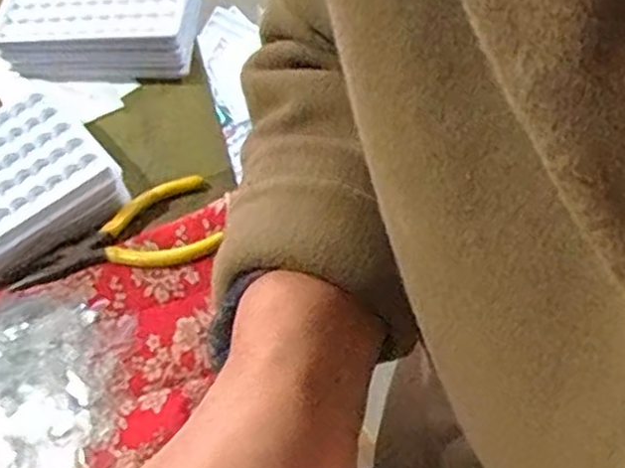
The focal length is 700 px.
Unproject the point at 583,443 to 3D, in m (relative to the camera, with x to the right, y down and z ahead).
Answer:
(0.079, 0.062, 0.199)

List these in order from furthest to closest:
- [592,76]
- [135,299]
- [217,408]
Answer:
[135,299]
[217,408]
[592,76]

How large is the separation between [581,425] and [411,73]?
11.3 centimetres

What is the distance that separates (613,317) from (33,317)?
0.301 metres

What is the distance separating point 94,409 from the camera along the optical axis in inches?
13.87

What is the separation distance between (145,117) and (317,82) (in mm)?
204

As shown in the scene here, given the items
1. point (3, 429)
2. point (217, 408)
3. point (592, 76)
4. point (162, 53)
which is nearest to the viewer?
point (592, 76)

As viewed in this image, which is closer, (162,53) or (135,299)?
(135,299)

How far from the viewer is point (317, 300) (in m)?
0.248

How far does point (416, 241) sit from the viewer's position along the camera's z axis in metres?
0.209

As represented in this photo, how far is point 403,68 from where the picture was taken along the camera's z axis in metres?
0.193

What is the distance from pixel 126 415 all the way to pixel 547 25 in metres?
0.293

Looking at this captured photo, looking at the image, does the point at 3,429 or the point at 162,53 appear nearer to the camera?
the point at 3,429

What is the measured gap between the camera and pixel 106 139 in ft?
1.508

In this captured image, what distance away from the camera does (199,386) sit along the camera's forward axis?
0.359m

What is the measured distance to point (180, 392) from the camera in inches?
14.05

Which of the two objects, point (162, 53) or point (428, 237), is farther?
point (162, 53)

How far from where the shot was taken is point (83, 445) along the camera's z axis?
341 millimetres

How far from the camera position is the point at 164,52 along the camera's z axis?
1.537 feet

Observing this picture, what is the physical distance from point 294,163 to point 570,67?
0.523ft

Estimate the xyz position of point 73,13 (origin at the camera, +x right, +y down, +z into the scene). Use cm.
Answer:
(-15.9, -14.6, 47.4)

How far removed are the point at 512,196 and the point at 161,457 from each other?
13.8 centimetres

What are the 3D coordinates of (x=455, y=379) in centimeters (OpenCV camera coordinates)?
(4.6, 4.7, 22.0)
